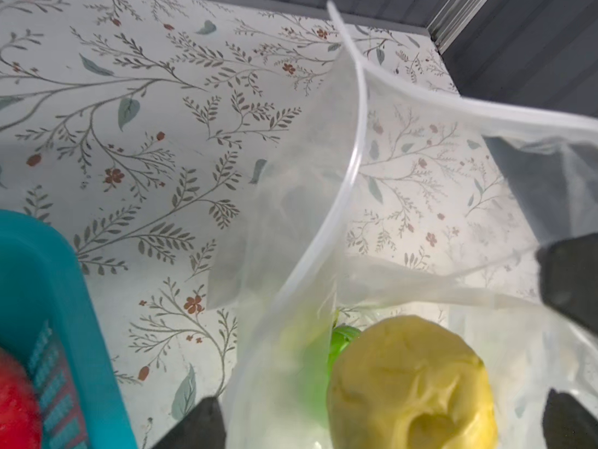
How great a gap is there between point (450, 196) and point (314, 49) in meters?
0.254

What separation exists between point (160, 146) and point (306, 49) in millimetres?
226

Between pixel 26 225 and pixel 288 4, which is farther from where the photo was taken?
pixel 288 4

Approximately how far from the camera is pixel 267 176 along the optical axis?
1.221 feet

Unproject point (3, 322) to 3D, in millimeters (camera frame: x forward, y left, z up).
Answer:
(234, 146, -46)

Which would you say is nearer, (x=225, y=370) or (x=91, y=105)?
(x=225, y=370)

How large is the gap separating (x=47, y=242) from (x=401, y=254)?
0.994 feet

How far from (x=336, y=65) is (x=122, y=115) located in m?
0.246

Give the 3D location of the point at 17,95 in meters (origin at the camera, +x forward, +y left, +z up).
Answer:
(0.330, 0.204, 0.092)

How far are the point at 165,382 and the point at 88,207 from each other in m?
0.132

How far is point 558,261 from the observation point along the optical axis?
80mm

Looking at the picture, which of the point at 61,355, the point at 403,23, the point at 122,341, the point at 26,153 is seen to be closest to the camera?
the point at 61,355

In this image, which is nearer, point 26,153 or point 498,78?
point 26,153

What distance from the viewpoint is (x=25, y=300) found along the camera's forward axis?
8.54 inches

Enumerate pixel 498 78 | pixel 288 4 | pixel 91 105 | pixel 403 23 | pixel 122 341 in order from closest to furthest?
pixel 122 341 → pixel 91 105 → pixel 288 4 → pixel 498 78 → pixel 403 23

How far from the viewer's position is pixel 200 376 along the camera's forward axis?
295 mm

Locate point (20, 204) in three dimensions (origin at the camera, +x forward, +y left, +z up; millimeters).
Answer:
(303, 182, 14)

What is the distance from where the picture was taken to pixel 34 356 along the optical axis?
23.8 centimetres

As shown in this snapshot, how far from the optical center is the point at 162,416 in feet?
0.915

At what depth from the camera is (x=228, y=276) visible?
0.329 m

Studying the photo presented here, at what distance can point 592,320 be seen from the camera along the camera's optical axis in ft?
0.243

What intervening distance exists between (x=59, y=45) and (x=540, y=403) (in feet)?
1.722

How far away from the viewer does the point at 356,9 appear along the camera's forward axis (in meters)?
0.567
